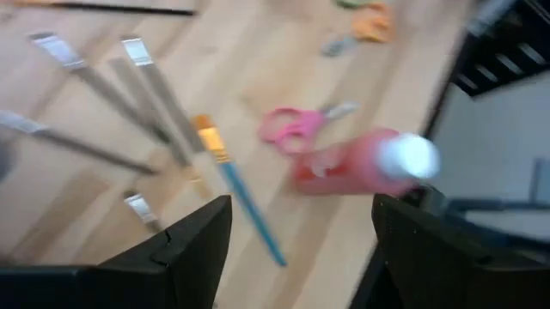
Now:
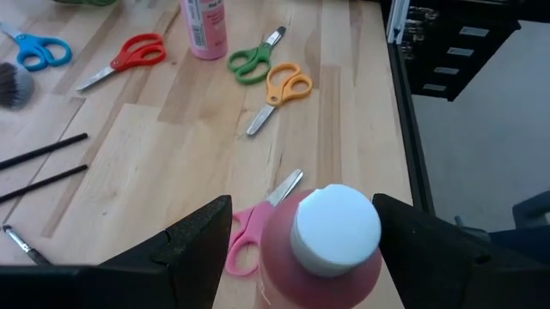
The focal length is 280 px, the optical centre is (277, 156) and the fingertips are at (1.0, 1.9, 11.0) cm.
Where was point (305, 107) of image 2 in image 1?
[376, 53]
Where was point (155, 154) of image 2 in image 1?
[253, 32]
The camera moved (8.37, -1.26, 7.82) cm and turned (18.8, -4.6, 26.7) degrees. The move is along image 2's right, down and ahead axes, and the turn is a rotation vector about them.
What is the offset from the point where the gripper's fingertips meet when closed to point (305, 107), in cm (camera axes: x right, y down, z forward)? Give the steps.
Match in image 1: (376, 53)
Lens distortion: small
With the camera's turn undone = (376, 53) rotated by (-18.8, 4.6, -26.7) degrees = (358, 109)
Parallax in x = 358 - 305 = 53 px
Pixels from centre = 358 - 277 = 81 px
Depth = (focal length * move right - pixels from centre * move ahead) / parallax = (280 * 8.37 - 81 * 7.82) / 53 = (2343.6 - 633.42) / 53 = 1710.18 / 53 = 32.3 cm
Right of the camera = (x - centre x) * depth / focal length = (305 - 277) * 32.3 / 280 = 3.2 cm
Down from the camera = (y - centre y) * depth / focal length = (107 - 156) * 32.3 / 280 = -5.7 cm
From the fingertips = (right, down, depth) - fingertips = (3.2, -5.7, 32.3) - (1.0, 1.9, 11.0) = (2.2, -7.6, 21.3) cm
Between the fingers? no
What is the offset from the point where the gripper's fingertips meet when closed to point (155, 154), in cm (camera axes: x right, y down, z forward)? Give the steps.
Match in image 1: (253, 32)
Lens distortion: small
With the camera's turn undone = (253, 32) rotated by (-18.8, 4.6, -26.7) degrees = (247, 145)
Parallax in x = 247 - 155 = 92 px
Pixels from centre = 247 - 277 = -30 px
Depth = (focal length * move right - pixels from centre * move ahead) / parallax = (280 * 8.37 - (-30) * 7.82) / 92 = (2343.6 - (-234.6)) / 92 = 2578.2 / 92 = 28.0 cm
Right of the camera = (x - centre x) * depth / focal length = (155 - 277) * 28.0 / 280 = -12.2 cm
Down from the camera = (y - centre y) * depth / focal length = (154 - 156) * 28.0 / 280 = -0.2 cm
From the fingertips = (right, down, depth) - fingertips = (-12.2, -0.2, 28.0) - (1.0, 1.9, 11.0) = (-13.2, -2.1, 17.0) cm
Between the fingers? no
